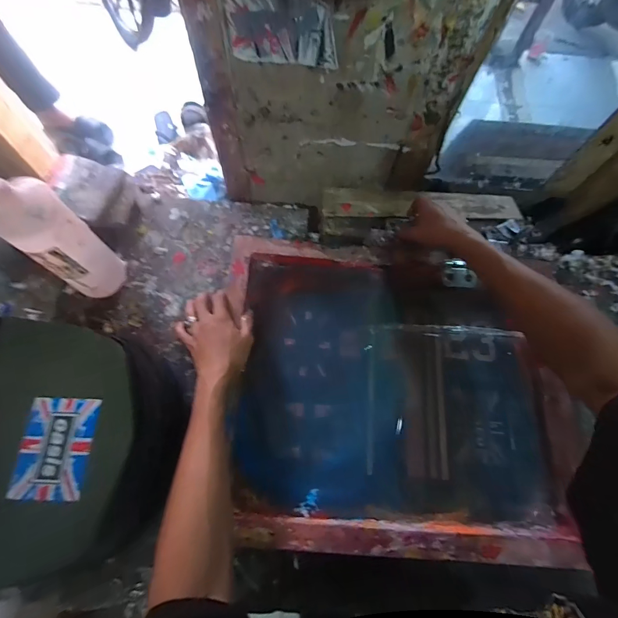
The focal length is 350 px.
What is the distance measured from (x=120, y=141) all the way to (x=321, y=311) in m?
1.704

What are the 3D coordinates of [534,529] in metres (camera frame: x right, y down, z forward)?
(0.323, 0.316, 0.504)

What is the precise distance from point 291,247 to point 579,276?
553mm

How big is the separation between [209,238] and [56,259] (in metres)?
0.246

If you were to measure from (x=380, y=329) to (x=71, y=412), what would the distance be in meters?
0.455

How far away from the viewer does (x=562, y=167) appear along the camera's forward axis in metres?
0.795

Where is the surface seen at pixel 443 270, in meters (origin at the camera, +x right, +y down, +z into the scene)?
(0.236, -0.068, 0.618)

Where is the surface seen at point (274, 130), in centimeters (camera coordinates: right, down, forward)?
(-6.0, -31.0, 61.1)

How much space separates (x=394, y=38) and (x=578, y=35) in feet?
8.028

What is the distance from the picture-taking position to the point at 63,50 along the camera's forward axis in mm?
1788

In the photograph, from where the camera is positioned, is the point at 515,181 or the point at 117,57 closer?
the point at 515,181

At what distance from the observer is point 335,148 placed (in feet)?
2.130

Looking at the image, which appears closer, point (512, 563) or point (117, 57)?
point (512, 563)

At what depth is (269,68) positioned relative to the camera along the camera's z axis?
0.508m

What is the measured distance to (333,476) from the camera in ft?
1.738

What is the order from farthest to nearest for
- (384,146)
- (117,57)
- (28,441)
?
(117,57), (384,146), (28,441)

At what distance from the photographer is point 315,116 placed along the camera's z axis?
22.95 inches

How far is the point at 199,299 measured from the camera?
0.578 metres

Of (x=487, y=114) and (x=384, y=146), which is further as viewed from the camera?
(x=487, y=114)

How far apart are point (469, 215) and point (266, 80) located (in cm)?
44.5

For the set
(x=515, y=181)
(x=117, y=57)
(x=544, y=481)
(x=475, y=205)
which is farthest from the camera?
(x=117, y=57)

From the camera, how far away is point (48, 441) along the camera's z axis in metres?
0.423

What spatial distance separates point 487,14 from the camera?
434 mm
